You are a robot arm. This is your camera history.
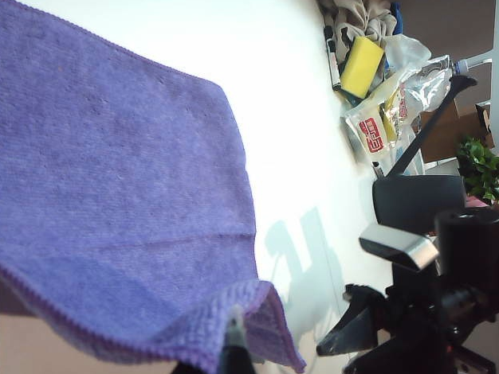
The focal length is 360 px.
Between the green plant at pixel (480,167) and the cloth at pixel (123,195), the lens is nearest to the cloth.
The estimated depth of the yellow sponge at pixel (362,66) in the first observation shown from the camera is 715 mm.
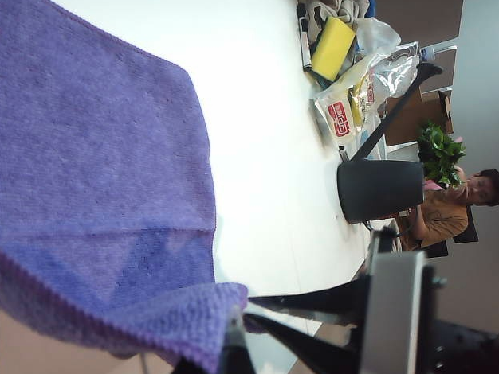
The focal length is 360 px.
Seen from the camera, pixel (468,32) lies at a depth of 2400 mm.
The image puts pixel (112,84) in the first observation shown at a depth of 273 mm.
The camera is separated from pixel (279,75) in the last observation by 586 mm.
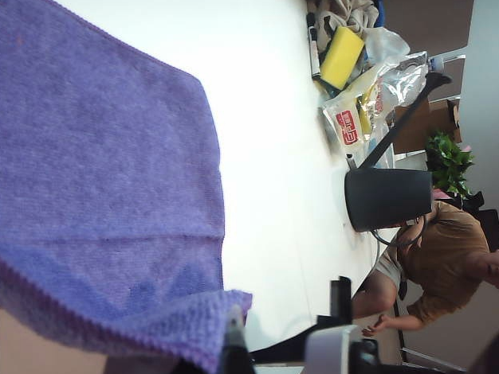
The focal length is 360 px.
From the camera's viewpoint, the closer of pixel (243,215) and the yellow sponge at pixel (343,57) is pixel (243,215).
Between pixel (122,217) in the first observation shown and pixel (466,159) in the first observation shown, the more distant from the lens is pixel (466,159) in the first observation shown.
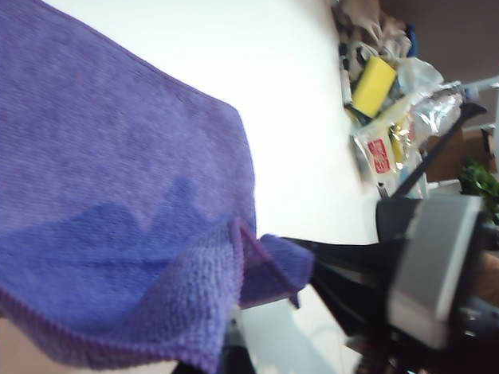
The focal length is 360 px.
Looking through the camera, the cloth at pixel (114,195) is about 243 mm away.
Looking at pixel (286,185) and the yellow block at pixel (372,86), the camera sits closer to pixel (286,185).
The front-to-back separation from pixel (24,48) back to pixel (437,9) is 599 mm.
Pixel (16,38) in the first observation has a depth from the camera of 221 mm.
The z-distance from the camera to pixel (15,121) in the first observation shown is 210 mm.
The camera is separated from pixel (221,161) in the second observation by 400 mm.
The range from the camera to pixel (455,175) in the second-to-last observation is 1318 mm.
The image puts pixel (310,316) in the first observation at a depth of 444 mm.
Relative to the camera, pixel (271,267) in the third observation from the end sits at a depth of 463 mm.
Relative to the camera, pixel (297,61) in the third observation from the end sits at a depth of 678 mm.
